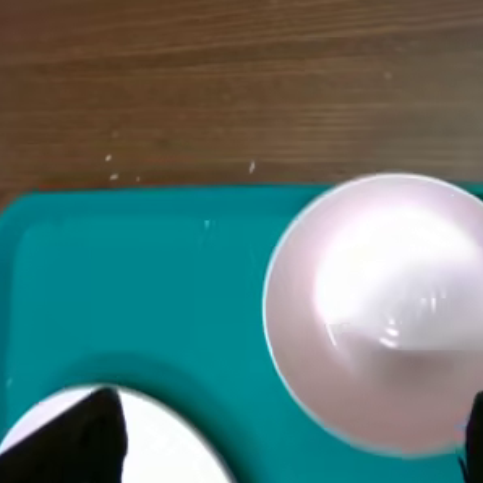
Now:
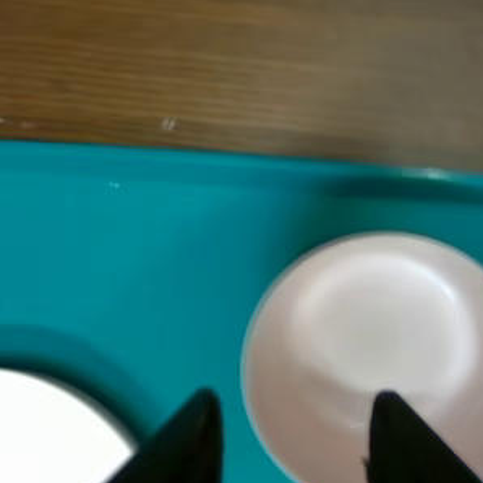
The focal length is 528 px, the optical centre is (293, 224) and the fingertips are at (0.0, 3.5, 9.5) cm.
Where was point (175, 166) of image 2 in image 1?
[258, 200]
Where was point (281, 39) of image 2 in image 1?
[345, 84]
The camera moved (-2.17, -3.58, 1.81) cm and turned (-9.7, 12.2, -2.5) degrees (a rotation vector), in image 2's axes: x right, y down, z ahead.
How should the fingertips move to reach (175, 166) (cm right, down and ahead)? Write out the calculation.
Match in image 1: (258, 200)
Lens distortion: small
Without the rotation = (258, 200) rotated by (9.7, -12.2, 2.5) degrees = (142, 102)
Shift in y = 102 − 166 = -64 px
Pixels from centre = 102 − 224 = -122 px
Depth = (focal length × move down − pixels from centre × move ahead) / shift = (528 × (-3.58) − (-122) × 1.81) / (-64) = (-1890.24 − (-220.82)) / (-64) = -1669.42 / (-64) = 26.1 cm
Right of the camera = (x − centre x) × depth / focal length = (175 − 293) × 26.1 / 528 = -5.8 cm
Down from the camera = (y − centre y) × depth / focal length = (166 − 224) × 26.1 / 528 = -2.9 cm
Offset = (right, down, depth) − fingertips = (-5.8, -2.9, 26.1) − (0.0, 3.5, 9.5) = (-5.8, -6.4, 16.6) cm
If I closed now, would that point be between the fingertips? no
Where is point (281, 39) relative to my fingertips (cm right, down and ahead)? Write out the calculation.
Match in image 1: (345, 84)
Lens distortion: small
Without the rotation = (345, 84) rotated by (9.7, -12.2, 2.5) degrees = (240, -17)
Shift in y = -17 − 39 = -56 px
Pixels from centre = -17 − 224 = -241 px
Depth = (focal length × move down − pixels from centre × move ahead) / shift = (528 × (-3.58) − (-241) × 1.81) / (-56) = (-1890.24 − (-436.21)) / (-56) = -1454.03 / (-56) = 26.0 cm
Right of the camera = (x − centre x) × depth / focal length = (281 − 293) × 26.0 / 528 = -0.6 cm
Down from the camera = (y − centre y) × depth / focal length = (39 − 224) × 26.0 / 528 = -9.1 cm
Offset = (right, down, depth) − fingertips = (-0.6, -9.1, 26.0) − (0.0, 3.5, 9.5) = (-0.6, -12.6, 16.5) cm
If I closed now, would that point be between the fingertips? no
